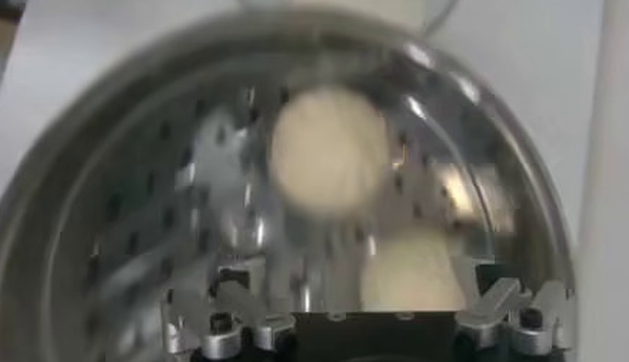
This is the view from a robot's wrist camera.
steamer in frame: yes
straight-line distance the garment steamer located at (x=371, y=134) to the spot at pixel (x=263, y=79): no garment steamer in this image
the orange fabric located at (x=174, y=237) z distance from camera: not in the image
the spot at pixel (x=456, y=166) depth (from camera): 0.300m
